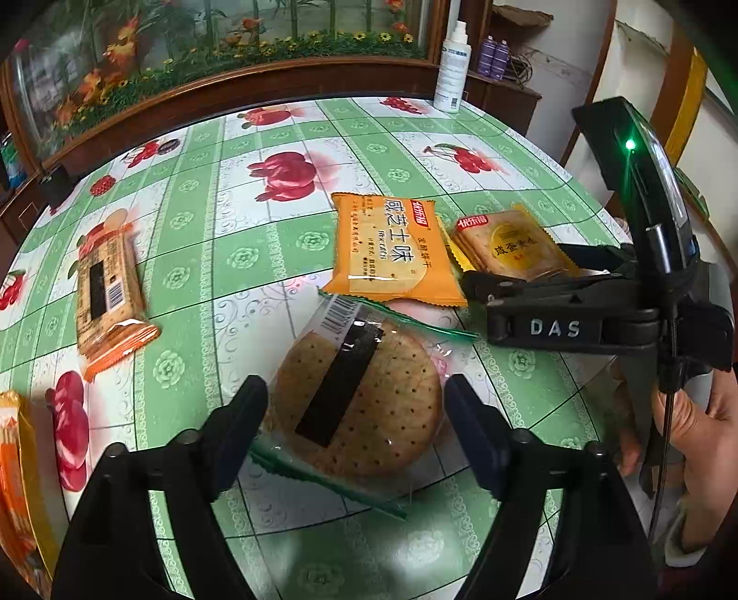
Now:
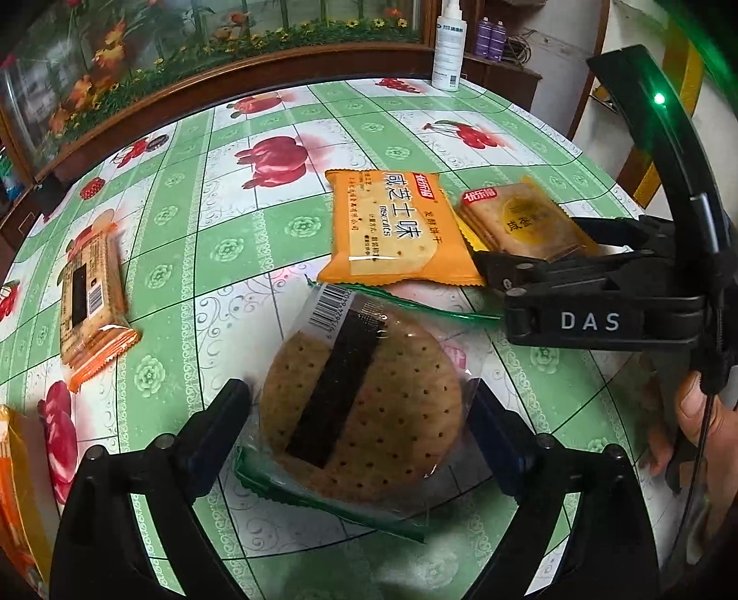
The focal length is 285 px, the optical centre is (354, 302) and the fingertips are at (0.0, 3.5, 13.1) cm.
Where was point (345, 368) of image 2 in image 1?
[349, 365]
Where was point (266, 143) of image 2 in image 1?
[277, 158]
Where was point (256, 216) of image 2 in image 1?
[270, 228]
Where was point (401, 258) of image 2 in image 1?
[394, 279]
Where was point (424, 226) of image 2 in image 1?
[416, 251]
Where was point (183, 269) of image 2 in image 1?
[201, 273]
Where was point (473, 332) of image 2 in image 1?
[458, 341]
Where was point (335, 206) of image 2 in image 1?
[339, 228]
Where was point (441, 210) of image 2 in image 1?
[433, 236]
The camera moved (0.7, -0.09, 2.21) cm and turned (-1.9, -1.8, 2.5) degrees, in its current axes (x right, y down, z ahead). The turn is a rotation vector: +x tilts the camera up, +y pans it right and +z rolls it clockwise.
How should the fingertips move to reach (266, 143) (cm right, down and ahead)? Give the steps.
In image 1: (277, 158)
Lens distortion: too large to triangulate
Estimated depth ~ 23.3 cm
Right of the camera ~ -8.4 cm
Down from the camera ~ -15.2 cm
Offset = (right, down, depth) - fingertips = (-8.4, -15.2, 23.3) - (0.0, 3.5, 13.1) = (-8.4, -18.7, 10.2) cm
Between the fingers? no
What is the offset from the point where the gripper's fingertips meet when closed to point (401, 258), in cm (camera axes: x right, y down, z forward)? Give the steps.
In image 1: (394, 279)
Lens distortion: small
Corrected for the turn = (394, 279) rotated by (1.9, 1.8, -2.5) degrees = (402, 267)
Parallax in y = 267 - 258 = 9 px, too small to triangulate
Estimated depth ~ 13.1 cm
Right of the camera = (x - centre x) * depth / focal length = (401 - 354) * 13.1 / 285 = 2.2 cm
Down from the camera = (y - centre y) * depth / focal length = (258 - 302) * 13.1 / 285 = -2.0 cm
Offset = (right, down, depth) - fingertips = (2.2, -2.0, 13.1) - (0.0, 3.5, 13.1) = (2.2, -5.5, 0.0) cm
Between the fingers? no
